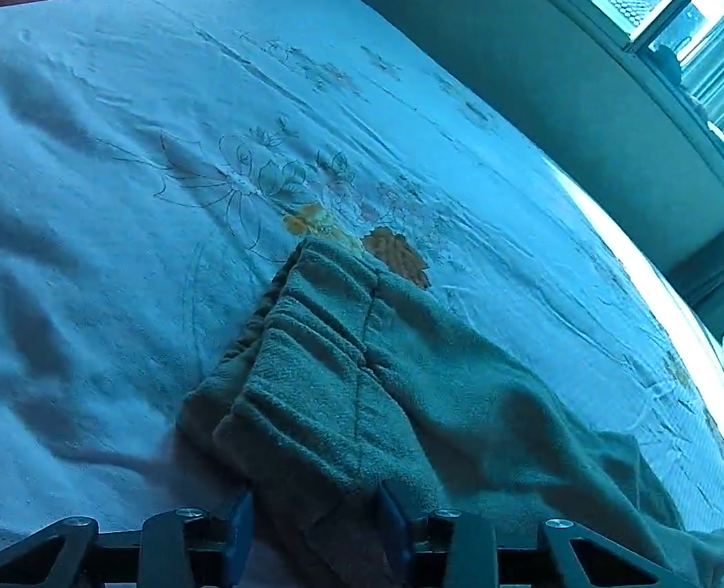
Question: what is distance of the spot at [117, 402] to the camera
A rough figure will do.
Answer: The distance from the camera to the spot at [117, 402] is 18 cm.

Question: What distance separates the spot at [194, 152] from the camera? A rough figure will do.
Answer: The distance from the camera to the spot at [194, 152] comes out to 32 cm.

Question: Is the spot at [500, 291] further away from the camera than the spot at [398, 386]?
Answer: yes

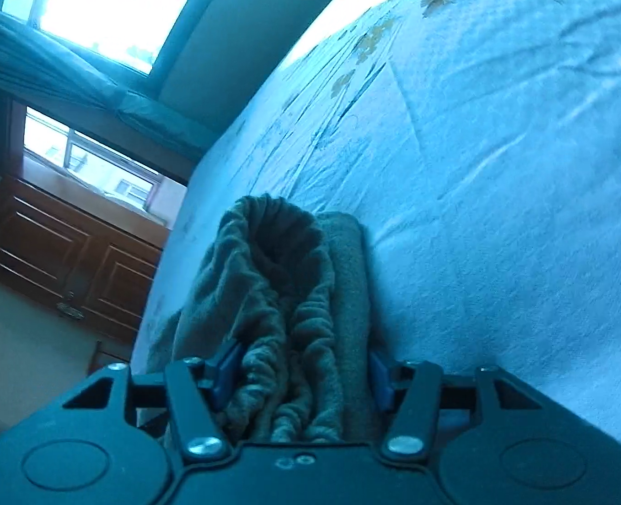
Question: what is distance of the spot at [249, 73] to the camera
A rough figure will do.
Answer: The distance from the camera to the spot at [249, 73] is 135 cm.

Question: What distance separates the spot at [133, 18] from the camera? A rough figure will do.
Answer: The distance from the camera to the spot at [133, 18] comes out to 129 cm.

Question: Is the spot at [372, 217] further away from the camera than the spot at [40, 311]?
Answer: no

